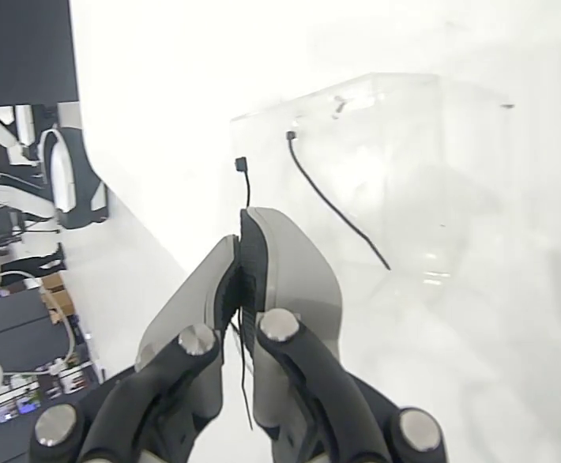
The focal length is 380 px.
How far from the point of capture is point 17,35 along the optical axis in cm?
123.1

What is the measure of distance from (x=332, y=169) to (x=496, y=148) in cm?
8.0

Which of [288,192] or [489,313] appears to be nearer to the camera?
[489,313]

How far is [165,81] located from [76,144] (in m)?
2.525

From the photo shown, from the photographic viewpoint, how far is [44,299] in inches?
177.12

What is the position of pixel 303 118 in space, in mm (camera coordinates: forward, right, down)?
(222, 16, -65)

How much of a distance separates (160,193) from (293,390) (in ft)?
1.099

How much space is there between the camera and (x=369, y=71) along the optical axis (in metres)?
0.185

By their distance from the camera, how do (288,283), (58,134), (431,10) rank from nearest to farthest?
(288,283) → (431,10) → (58,134)

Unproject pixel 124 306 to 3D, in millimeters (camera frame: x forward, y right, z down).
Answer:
(3007, -1247, 619)

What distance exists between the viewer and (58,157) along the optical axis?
2.442 meters

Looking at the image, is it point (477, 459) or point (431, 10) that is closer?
point (431, 10)

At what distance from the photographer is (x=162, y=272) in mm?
2226

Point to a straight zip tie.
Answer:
[242,164]

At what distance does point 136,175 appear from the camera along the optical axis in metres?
0.421

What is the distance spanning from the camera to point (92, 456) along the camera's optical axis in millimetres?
60

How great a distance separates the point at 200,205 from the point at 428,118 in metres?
0.207

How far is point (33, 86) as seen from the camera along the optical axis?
1334 mm
